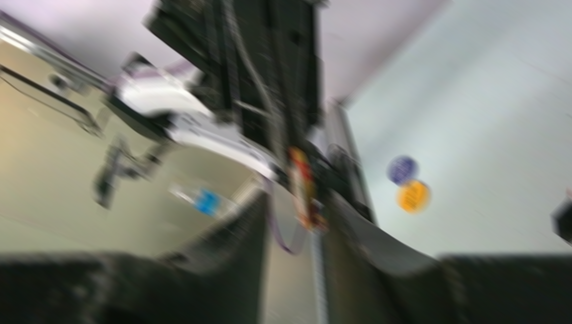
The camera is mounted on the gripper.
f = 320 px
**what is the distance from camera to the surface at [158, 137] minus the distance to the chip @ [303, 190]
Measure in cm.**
Roughly 39.5 centimeters.

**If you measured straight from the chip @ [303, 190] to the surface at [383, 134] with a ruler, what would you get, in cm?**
~50.3 centimeters

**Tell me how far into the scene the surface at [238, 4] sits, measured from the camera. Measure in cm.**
Looks like 18.7 centimeters.

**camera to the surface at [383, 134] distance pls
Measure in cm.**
Close to 60.6 centimeters.

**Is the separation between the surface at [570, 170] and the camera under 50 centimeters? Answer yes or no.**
yes

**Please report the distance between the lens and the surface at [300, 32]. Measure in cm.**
Its depth is about 18.8 centimeters.

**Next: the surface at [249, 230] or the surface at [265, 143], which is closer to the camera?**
the surface at [249, 230]

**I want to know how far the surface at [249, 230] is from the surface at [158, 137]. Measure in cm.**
Roughly 48.8 centimeters.

